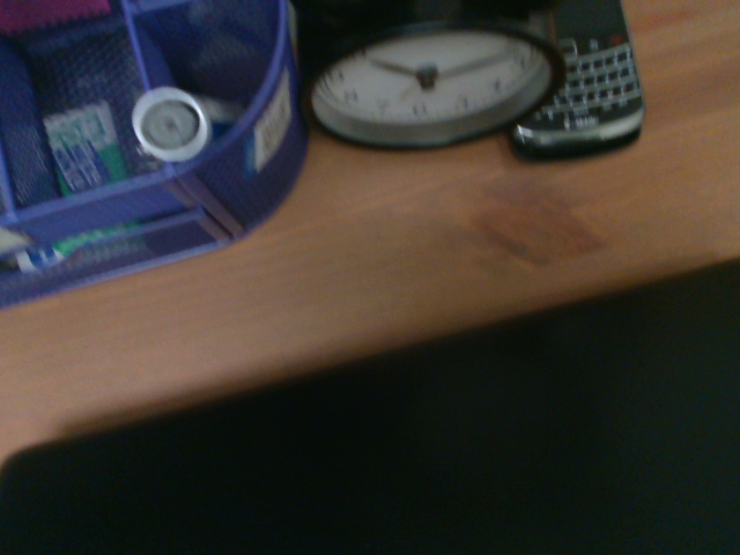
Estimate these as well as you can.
Prompt: How much farther than point (97, 19) is point (678, 113) from the camera? Tell me briefly.
Response: 2.4 in more distance.

Prompt: Determine whether point (401, 485) is located at a distance greater than 6 in from the camera.
Response: Yes.

Prompt: How far from the camera would you say point (330, 86) is? Tell me briefly.
Response: Roughly 10.6 in from the viewpoint.

Prompt: From the camera, how far is point (694, 34)? Tell me briefly.
Response: It's roughly 13.1 in from the lens.

Prompt: Taking depth into account, what's the distance between point (488, 134) and point (401, 485)? Tell me briefly.
Response: Roughly 6.0 in in a straight line.

Prompt: What's the distance to point (549, 260) from the camera position? Tell me briefly.
Response: I'd estimate 12.5 in.

